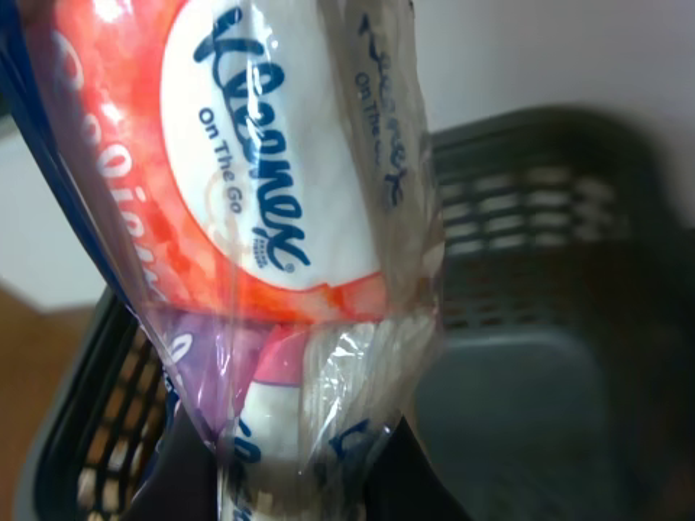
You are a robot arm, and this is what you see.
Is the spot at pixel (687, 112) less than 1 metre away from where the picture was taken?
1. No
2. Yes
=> 2. Yes
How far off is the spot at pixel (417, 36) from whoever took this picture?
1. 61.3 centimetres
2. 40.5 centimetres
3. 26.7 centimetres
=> 2. 40.5 centimetres
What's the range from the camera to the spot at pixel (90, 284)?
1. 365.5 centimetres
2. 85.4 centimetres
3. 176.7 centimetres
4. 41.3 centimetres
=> 2. 85.4 centimetres
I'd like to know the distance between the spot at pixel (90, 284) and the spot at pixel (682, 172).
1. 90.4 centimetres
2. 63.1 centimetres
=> 1. 90.4 centimetres
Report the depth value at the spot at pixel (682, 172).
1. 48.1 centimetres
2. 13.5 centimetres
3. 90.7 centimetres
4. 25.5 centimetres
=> 1. 48.1 centimetres
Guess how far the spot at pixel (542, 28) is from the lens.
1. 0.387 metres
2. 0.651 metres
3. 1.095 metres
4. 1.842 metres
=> 1. 0.387 metres
